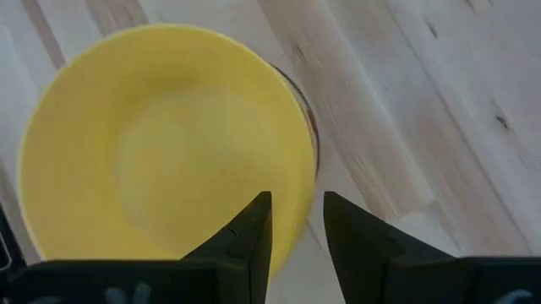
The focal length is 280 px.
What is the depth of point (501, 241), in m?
0.180
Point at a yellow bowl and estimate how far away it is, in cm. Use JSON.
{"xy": [167, 132], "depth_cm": 14.2}
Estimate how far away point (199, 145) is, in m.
0.142
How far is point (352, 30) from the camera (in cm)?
19.7
